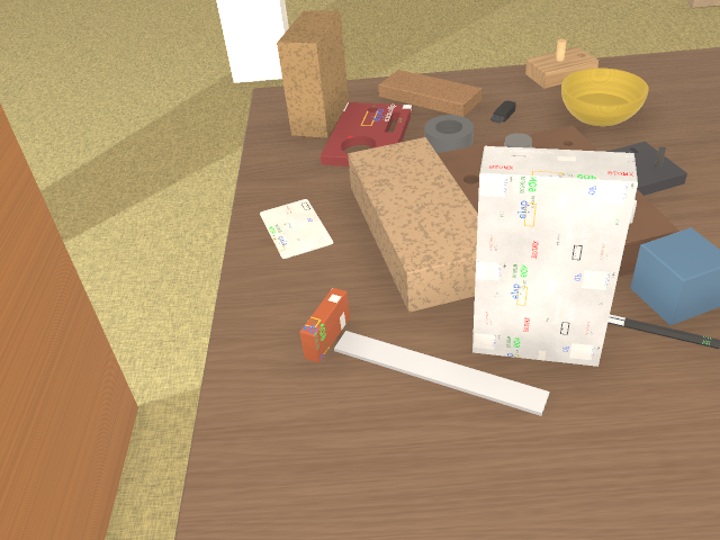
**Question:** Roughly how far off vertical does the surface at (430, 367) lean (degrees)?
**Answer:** 90

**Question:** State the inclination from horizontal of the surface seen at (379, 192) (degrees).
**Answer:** 0

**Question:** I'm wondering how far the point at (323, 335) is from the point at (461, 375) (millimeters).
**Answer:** 116

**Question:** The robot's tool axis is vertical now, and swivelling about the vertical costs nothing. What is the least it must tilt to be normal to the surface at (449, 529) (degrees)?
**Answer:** 0

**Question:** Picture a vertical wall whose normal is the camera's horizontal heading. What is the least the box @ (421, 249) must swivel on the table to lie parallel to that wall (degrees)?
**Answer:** 75

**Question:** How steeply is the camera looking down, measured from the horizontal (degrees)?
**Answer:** 41

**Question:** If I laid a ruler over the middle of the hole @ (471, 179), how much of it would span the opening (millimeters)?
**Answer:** 16

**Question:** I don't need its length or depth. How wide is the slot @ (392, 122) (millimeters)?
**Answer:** 11

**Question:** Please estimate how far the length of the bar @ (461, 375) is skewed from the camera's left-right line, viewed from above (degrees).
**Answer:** 26

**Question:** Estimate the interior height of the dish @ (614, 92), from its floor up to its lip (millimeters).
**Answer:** 27

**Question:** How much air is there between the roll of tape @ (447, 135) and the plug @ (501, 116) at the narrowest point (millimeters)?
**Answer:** 35

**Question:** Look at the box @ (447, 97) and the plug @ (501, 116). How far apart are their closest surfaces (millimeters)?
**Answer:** 33

